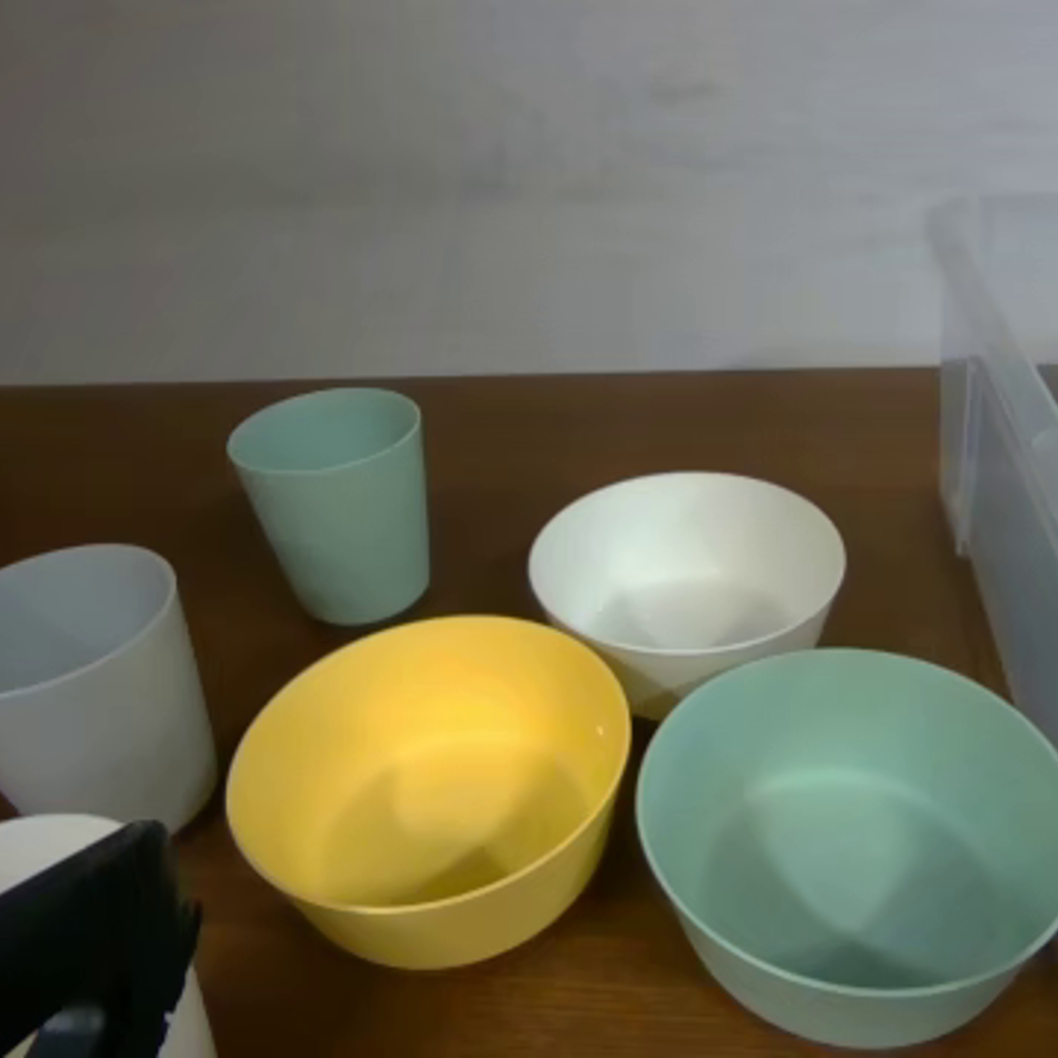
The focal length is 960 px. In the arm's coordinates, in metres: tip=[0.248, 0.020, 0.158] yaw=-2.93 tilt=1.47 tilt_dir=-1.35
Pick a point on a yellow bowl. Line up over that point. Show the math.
Yellow bowl: at (430, 759)
Going straight down, the gripper lands: below the picture
Offset right in the picture ≈ -0.082 m
Offset up in the picture ≈ 0.163 m
Picture right, in the arm's axes = (cos(yaw), sin(yaw)) = (cos(-2.93), sin(-2.93)) = (-0.978, -0.210)
Picture up, in the arm's axes = (-sin(yaw), cos(yaw)) = (0.210, -0.978)
Move = offset right * picture right + offset up * picture up = -0.082 * (-0.978, -0.210) + 0.163 * (0.210, -0.978) = (0.114, -0.142) m
Goal = tip + move = (0.248, 0.020) + (0.114, -0.142) = (0.362, -0.122) m
Length of the move = sqrt(0.114^2 + (-0.142)^2) = 0.182 m
Lined up to begin with (within 0.02 m)? 0.182 >= 0.02, so no
